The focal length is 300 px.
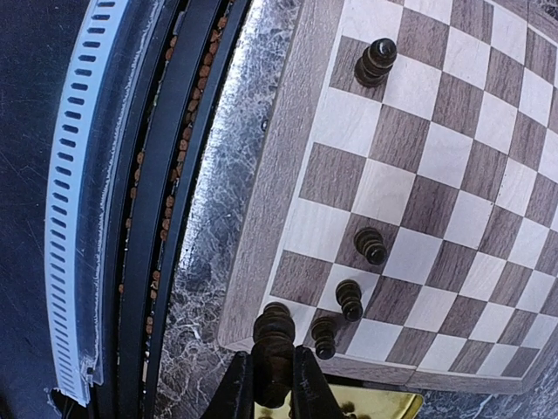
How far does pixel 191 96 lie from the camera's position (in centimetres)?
17.8

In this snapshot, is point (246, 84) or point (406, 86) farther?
point (246, 84)

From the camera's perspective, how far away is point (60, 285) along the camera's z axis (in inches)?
8.49

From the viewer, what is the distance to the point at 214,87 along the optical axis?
0.174 meters

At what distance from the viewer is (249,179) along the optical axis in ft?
0.604

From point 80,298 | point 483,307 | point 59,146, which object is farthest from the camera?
point 80,298

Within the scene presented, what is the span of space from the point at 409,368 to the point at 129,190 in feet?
0.774

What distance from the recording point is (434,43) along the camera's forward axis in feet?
0.431

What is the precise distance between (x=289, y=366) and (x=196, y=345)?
0.163 meters

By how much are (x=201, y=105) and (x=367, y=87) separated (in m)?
0.100

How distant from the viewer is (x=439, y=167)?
14.6cm

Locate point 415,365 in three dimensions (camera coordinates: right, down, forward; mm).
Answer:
(102, 109, 174)

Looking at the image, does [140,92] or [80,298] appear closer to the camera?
[140,92]

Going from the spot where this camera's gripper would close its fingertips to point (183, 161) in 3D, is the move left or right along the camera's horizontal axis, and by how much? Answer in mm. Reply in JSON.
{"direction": "left", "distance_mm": 57}

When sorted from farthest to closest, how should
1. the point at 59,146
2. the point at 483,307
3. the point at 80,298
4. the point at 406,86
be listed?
the point at 80,298
the point at 59,146
the point at 483,307
the point at 406,86

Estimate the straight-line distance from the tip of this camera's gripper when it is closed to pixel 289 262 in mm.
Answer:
78

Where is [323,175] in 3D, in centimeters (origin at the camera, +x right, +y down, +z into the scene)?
(2.8, -1.9, 15.5)

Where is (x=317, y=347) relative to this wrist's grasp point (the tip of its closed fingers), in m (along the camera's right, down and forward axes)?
(0.025, 0.023, 0.058)

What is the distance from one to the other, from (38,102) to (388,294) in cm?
29.3

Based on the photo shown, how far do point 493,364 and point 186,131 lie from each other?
28.7 cm

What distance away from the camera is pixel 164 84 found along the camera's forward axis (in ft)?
0.572

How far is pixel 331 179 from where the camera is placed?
155 mm

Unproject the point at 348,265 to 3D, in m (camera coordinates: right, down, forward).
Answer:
(0.044, 0.031, 0.164)

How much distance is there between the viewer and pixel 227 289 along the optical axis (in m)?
0.176

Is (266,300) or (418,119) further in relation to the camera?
(266,300)

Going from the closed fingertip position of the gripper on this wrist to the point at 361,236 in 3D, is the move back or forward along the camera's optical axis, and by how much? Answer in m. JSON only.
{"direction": "forward", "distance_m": 0.059}

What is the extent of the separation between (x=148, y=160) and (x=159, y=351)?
0.157 metres
